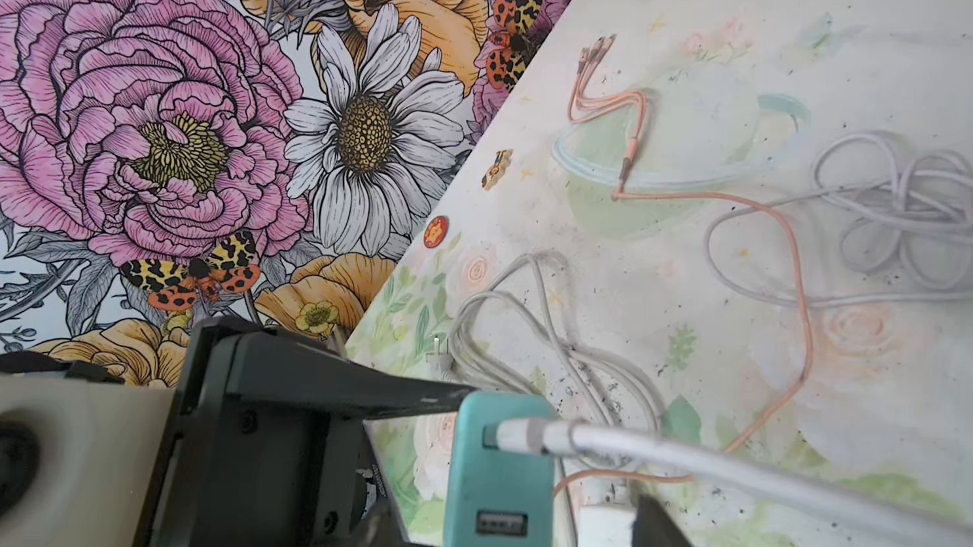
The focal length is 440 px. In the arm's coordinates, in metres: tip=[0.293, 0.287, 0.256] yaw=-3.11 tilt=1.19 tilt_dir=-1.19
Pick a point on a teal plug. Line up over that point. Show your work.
Teal plug: pixel (496, 529)
Spot straight below the gripper: (551, 528)
Gap right in the image ≈ -0.011 m
Gap up in the image ≈ -0.001 m
Image right, in the arm's axes = (cos(yaw), sin(yaw)) = (cos(-3.11), sin(-3.11)) = (-1.000, -0.032)
Image up, in the arm's axes = (-sin(yaw), cos(yaw)) = (0.032, -1.000)
Move = gap right · image right + gap up · image up = -0.011 · (-1.000, -0.032) + (-0.001) · (0.032, -1.000) = (0.011, 0.001) m
Target = tip + move = (0.293, 0.287) + (0.011, 0.001) = (0.304, 0.288) m
Distance to move = √(0.011² + 0.001²) = 0.011 m
Already lined up (within 0.02 m)? 0.011 < 0.02, so yes
